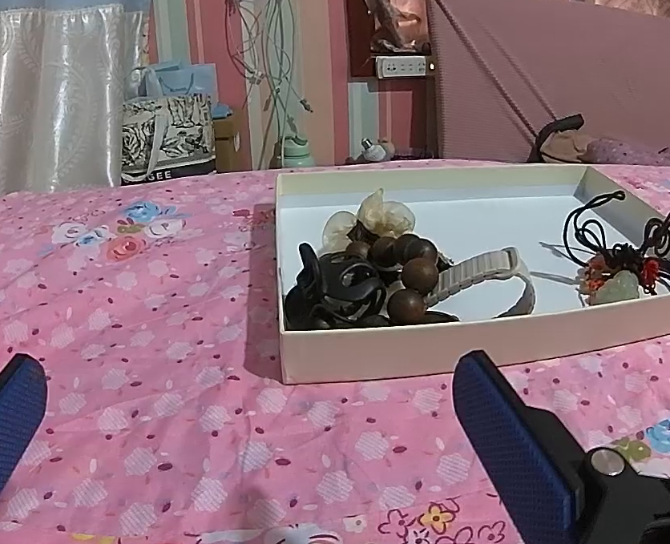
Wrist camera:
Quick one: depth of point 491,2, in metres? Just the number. 1.219
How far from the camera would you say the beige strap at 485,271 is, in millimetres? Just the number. 246
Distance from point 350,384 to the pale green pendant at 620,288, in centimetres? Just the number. 19.5
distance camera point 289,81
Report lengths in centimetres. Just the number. 130.8
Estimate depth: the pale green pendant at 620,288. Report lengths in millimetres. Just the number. 296
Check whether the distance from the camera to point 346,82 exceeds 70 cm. Yes
